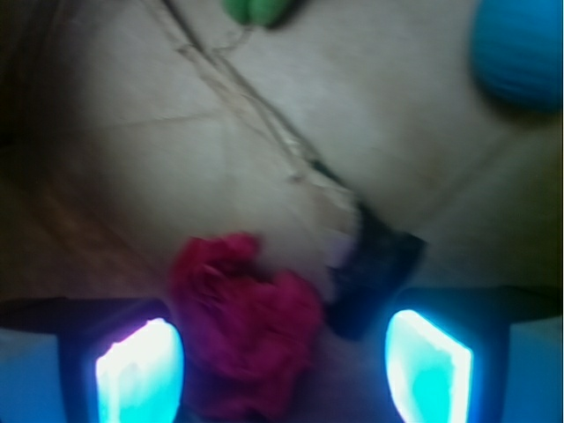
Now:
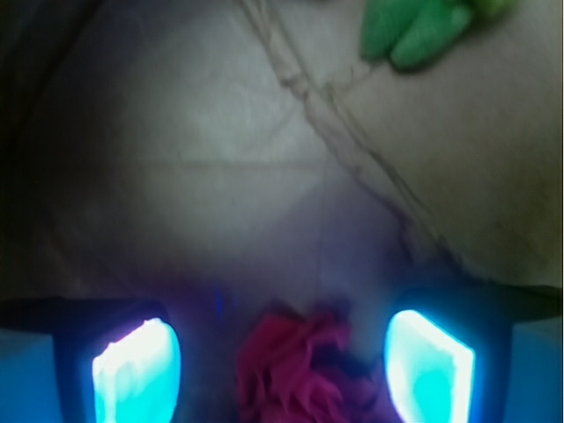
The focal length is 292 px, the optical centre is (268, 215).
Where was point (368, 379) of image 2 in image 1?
[271, 283]
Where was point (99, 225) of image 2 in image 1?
[79, 175]
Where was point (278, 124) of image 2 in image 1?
[183, 85]
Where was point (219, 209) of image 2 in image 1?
[154, 155]
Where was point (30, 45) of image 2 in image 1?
[19, 53]
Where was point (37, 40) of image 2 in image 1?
[23, 50]
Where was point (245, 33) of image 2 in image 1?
[149, 20]
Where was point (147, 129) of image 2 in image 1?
[99, 101]
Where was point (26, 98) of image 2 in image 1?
[23, 90]
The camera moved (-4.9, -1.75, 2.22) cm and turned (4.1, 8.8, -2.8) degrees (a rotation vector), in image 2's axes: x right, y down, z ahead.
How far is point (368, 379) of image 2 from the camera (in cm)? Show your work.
Same point in image 1: (271, 283)
Lens distortion: small
Corrected for the turn = (271, 283) rotated by (-4.1, -8.8, 2.8) degrees = (221, 305)
Disparity in x = 221 - 368 = -147 px
Pixels from centre = 221 - 268 = -47 px
Depth = (focal length * move right - pixels from centre * move ahead) / disparity = (292 * (-4.9) - (-47) * 2.22) / (-147) = (-1430.8 - (-104.34)) / (-147) = -1326.46 / (-147) = 9.0 cm
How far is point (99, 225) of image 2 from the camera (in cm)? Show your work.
Same point in image 1: (79, 175)
Lens distortion: too large to triangulate
Estimated depth ≈ 9.5 cm
